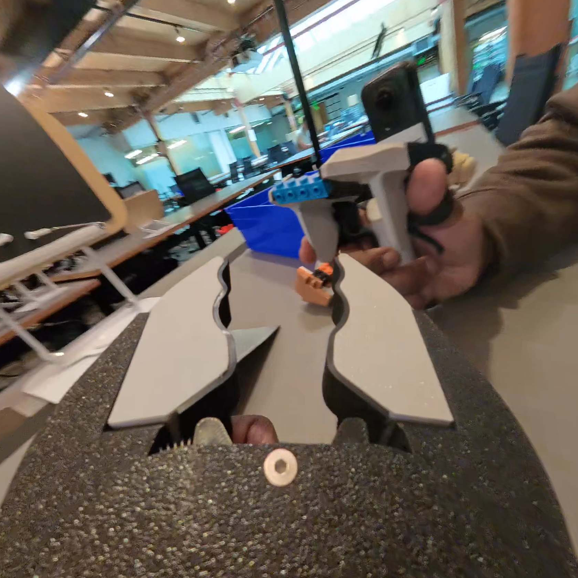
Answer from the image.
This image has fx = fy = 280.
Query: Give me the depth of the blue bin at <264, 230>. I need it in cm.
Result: Maybe 50.3 centimeters.
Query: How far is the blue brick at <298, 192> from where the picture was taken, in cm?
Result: Roughly 15.0 centimeters from the viewpoint.
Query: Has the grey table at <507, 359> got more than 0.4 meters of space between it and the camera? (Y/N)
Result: N.
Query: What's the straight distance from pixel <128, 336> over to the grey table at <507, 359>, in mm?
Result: Approximately 237 millimeters.
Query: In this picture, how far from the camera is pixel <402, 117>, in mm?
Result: Roughly 224 millimeters.
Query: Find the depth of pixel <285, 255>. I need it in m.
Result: Depth: 0.508 meters.
